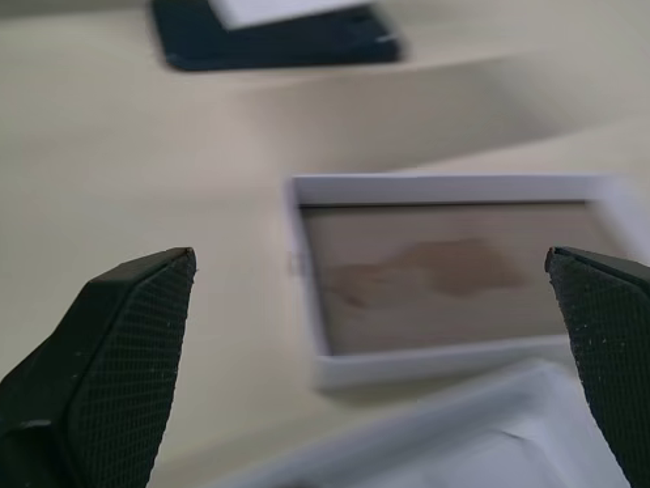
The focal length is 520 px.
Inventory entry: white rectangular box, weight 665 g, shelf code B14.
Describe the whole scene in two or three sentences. A blurry view looks down at a pale tabletop, with two black textured gripper fingers at the left and right edges. Between them is a white rectangular box with a flat brownish panel inside, and part of another white tray-like container is in front of it. Near the top of the view is a dark flat object with something white on it.
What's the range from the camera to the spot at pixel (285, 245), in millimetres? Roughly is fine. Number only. 223
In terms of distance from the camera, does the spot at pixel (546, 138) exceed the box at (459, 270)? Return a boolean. True
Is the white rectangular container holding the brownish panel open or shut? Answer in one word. Open
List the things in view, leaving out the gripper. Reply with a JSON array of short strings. ["white open box with a flat brownish panel inside", "white tray-like container", "dark flat object", "white flat item on the dark object", "pale tabletop"]
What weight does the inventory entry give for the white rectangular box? The entry gives its weight as 665 g.
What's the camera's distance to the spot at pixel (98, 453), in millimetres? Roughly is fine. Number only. 62
